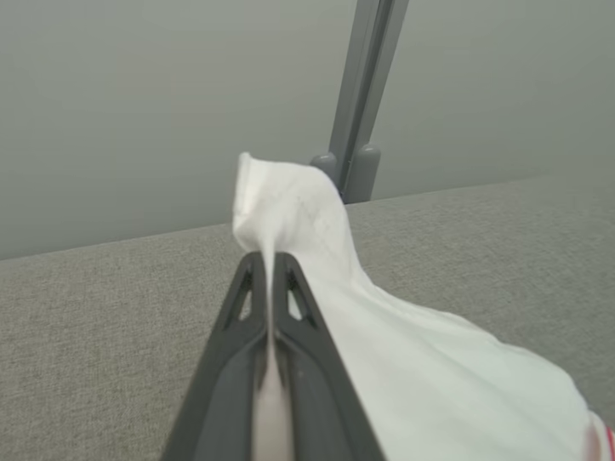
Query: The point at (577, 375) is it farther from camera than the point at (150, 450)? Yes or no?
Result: Yes
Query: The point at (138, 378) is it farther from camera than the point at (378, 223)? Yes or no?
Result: No
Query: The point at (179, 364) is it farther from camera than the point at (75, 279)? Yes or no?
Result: No
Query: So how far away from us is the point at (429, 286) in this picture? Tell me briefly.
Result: It's about 9.0 in away.
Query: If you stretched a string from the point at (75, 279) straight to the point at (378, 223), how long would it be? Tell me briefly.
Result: Looks like 7.1 in.
